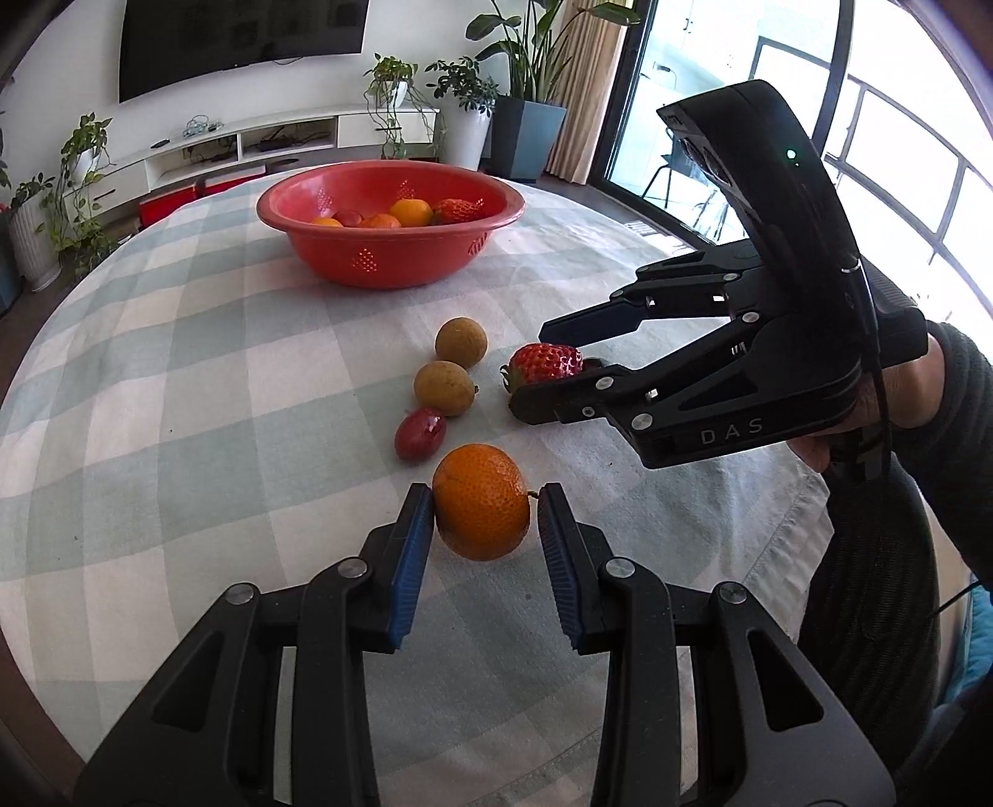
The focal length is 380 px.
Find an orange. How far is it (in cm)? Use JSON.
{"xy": [481, 491], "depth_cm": 11.1}
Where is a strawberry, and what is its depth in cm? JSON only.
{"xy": [535, 362], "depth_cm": 17.5}
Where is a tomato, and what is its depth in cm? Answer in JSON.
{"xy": [422, 429], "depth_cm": 15.7}
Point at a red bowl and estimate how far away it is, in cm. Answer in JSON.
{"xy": [353, 256], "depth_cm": 20.5}
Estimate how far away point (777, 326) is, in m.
0.099
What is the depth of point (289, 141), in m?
1.481
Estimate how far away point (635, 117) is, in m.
2.070
